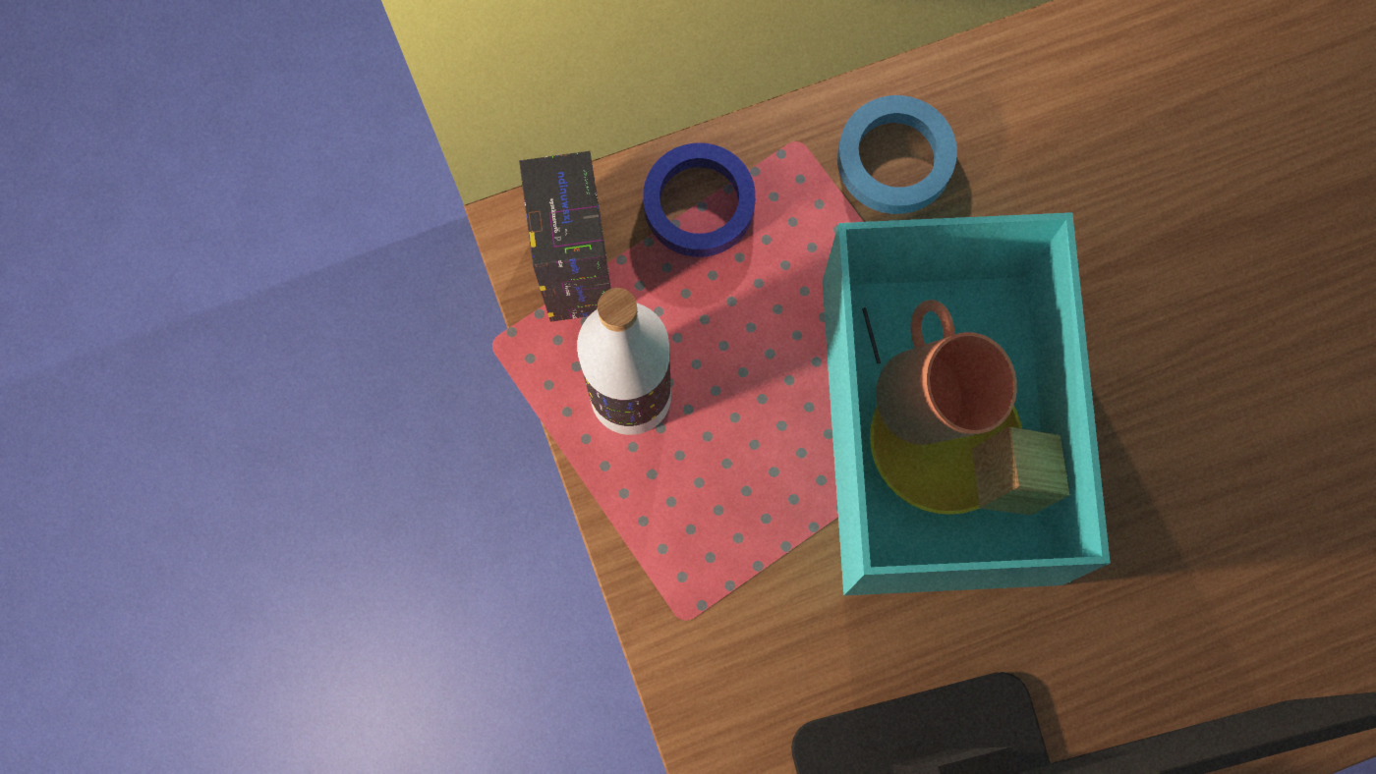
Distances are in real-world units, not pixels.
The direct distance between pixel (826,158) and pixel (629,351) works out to 0.39 meters.
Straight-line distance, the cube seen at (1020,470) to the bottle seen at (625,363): 0.35 meters.
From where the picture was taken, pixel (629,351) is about 1.26 meters away.
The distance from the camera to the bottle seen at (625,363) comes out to 1.28 meters.
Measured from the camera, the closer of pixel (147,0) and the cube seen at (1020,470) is the cube seen at (1020,470).
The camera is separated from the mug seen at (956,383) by 1.45 meters.
